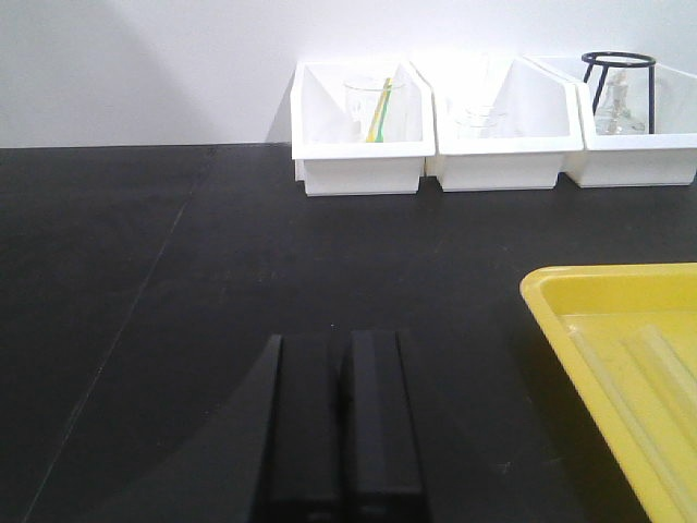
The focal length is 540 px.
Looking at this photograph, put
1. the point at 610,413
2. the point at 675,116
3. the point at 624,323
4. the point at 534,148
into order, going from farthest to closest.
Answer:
the point at 675,116 > the point at 534,148 > the point at 624,323 > the point at 610,413

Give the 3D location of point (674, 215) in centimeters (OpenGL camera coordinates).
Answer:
(34.9, 2.3, -56.1)

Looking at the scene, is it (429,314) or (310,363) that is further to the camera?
(429,314)

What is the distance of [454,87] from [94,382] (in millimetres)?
606

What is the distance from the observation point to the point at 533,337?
389 mm

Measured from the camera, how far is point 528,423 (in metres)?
0.32

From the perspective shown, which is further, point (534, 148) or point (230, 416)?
point (534, 148)

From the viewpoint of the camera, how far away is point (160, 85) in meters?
0.76

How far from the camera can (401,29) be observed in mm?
737

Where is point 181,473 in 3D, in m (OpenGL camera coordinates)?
(-0.020, -0.031, -0.070)

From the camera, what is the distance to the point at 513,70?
745 millimetres

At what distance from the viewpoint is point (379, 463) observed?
0.246 feet

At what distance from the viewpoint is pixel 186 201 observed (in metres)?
0.61

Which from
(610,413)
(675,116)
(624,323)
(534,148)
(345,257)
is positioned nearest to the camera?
(610,413)

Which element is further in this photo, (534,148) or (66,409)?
(534,148)

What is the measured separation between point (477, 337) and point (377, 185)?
0.868 ft

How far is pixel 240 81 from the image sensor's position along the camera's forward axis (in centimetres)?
75.9

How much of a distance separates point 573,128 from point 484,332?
0.31 meters

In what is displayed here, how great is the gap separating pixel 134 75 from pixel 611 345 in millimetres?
672

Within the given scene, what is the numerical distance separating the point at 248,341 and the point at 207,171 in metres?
0.36

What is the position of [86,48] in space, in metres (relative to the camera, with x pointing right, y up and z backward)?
(-0.336, 0.255, -0.732)

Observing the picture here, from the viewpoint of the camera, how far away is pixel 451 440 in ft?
0.26

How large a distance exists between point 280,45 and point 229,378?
0.52 metres
